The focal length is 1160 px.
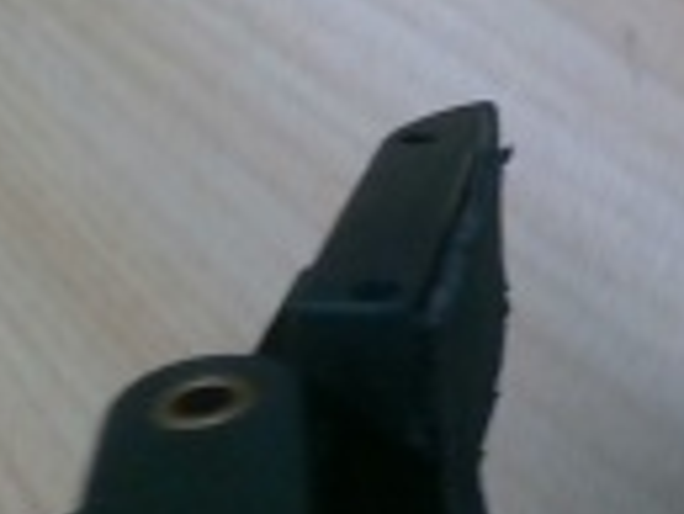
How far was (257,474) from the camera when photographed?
2.57 inches

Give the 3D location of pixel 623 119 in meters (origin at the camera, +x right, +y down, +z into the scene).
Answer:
(0.036, -0.017, 0.145)

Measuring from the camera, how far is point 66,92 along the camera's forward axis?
15.7 cm

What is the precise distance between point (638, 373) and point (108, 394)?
5.8 cm

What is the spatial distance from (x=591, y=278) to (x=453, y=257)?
0.06 metres

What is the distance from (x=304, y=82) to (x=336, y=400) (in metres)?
0.09

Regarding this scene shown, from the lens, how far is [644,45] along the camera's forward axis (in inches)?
5.91

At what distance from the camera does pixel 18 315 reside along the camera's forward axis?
14.3cm

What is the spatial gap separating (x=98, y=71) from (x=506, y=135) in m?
0.05

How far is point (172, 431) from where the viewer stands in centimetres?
6.9

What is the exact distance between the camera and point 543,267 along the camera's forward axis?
137 mm

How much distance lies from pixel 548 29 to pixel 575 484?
6.2 cm

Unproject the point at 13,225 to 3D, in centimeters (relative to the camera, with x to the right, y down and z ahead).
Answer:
(-3.7, -0.4, 14.8)

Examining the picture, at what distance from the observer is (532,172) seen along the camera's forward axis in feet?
0.47

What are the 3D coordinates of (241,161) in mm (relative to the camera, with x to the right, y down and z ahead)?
(-12, -12, 149)

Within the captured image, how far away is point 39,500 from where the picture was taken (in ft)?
0.44

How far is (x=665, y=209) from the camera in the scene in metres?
0.14
